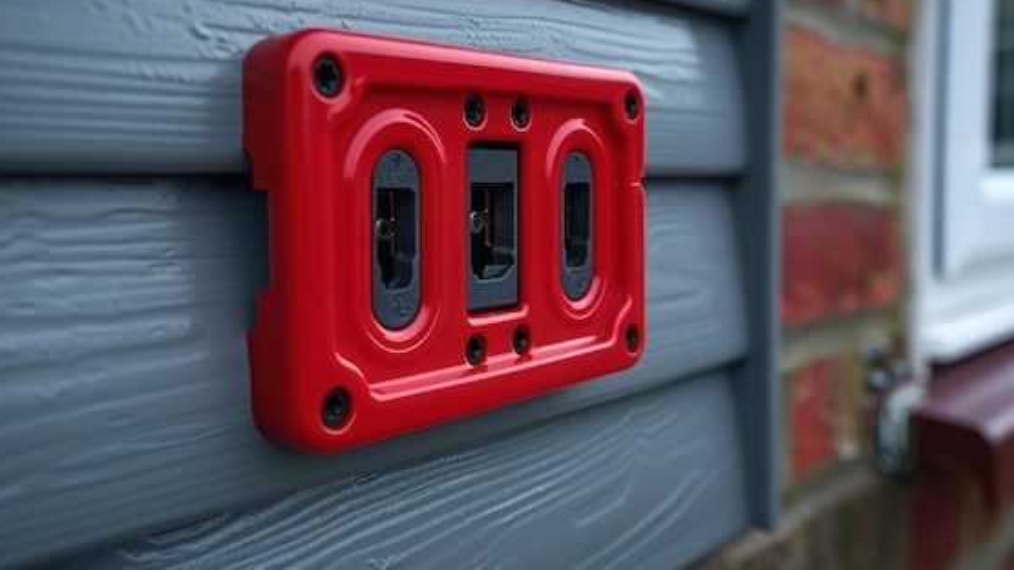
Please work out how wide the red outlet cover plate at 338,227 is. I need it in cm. 15.0cm
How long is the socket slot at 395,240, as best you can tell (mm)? 55mm
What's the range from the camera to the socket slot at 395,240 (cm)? 41.5cm
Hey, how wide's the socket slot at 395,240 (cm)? 1.4cm
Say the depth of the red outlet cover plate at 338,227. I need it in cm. 39.5cm
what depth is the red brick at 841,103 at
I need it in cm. 67.2cm
